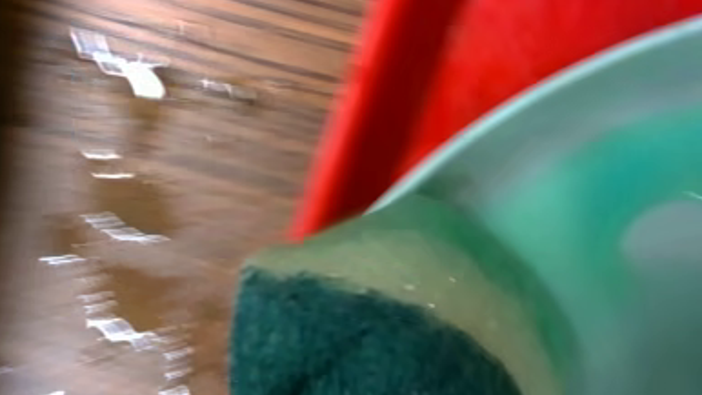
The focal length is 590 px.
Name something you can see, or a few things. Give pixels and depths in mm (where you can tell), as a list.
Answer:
- green sponge (386, 390)
- wooden table (106, 219): 114 mm

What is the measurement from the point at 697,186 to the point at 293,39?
73mm

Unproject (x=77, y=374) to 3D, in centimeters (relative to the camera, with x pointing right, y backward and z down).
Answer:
(-5.8, -11.8, 3.7)

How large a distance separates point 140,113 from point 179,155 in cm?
1.1

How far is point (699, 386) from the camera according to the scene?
0.350 ft

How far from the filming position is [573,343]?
105mm

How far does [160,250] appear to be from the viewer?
11.4 centimetres

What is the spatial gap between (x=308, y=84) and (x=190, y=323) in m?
0.05

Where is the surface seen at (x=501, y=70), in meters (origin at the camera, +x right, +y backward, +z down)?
(0.025, -0.103, -0.021)

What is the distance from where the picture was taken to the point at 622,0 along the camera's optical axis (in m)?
0.10

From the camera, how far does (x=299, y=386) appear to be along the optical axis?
76 millimetres

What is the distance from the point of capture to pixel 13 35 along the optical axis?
0.362 ft

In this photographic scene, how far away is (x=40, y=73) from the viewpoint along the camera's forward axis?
0.11 metres

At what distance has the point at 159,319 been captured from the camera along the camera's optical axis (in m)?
0.12

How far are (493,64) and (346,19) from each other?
27mm
